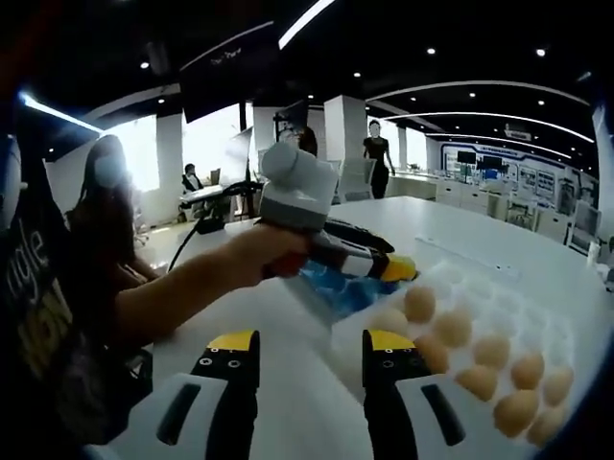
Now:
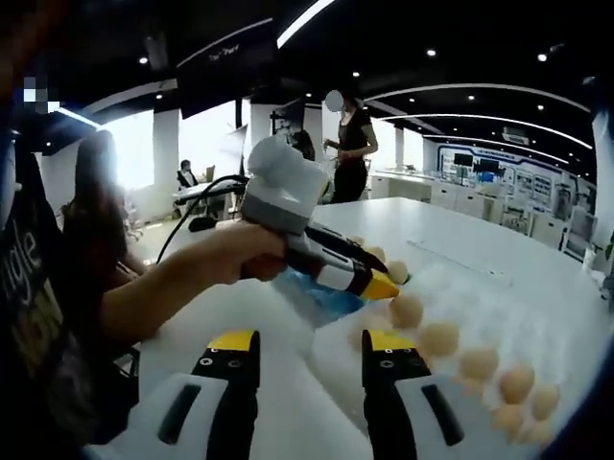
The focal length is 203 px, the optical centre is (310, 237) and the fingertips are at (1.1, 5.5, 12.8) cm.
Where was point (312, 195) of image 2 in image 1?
[328, 196]
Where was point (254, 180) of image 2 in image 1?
[270, 184]
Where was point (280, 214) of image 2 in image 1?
[301, 213]
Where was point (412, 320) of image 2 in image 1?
[425, 313]
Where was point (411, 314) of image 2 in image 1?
[424, 307]
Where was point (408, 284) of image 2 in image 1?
[417, 279]
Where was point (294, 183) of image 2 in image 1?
[309, 185]
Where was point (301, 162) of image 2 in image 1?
[316, 165]
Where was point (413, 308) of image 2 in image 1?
[426, 301]
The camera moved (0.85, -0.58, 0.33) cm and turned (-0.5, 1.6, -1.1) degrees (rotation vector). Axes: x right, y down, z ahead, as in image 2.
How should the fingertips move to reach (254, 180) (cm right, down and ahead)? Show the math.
Same point in image 1: (270, 184)
Lens distortion: too large to triangulate
Estimated depth ≈ 16.8 cm
Right of the camera ≈ -4.9 cm
Down from the camera ≈ -5.0 cm
From the fingertips = (right, down, depth) − fingertips = (-4.9, -5.0, 16.8) − (1.1, 5.5, 12.8) = (-6.0, -10.5, 4.0) cm
Is that point where the fingertips would close? no
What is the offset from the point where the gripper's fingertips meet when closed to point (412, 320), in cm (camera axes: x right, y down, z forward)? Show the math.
Same point in image 1: (425, 313)
Lens distortion: too large to triangulate
Estimated depth ≈ 17.0 cm
Right of the camera ≈ 10.0 cm
Down from the camera ≈ 8.2 cm
From the fingertips = (right, down, depth) − fingertips = (10.0, 8.2, 17.0) − (1.1, 5.5, 12.8) = (8.9, 2.7, 4.2) cm
Is that point where the fingertips would close? no
